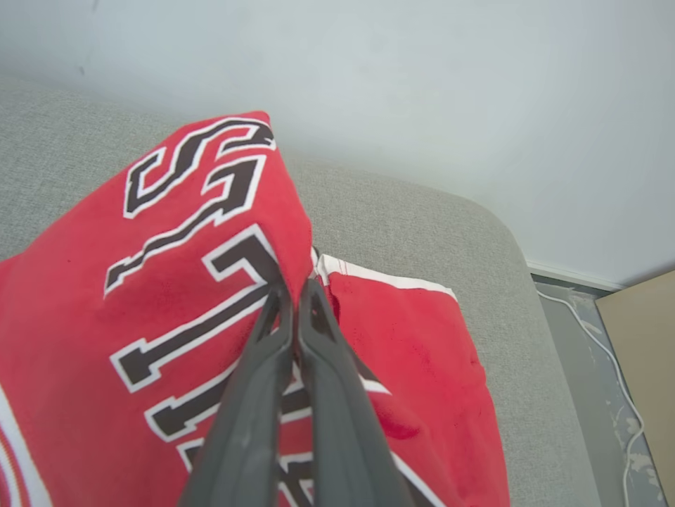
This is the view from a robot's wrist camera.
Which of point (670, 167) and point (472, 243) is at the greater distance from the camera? point (670, 167)
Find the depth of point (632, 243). 79.0 centimetres
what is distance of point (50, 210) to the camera 21.0 centimetres
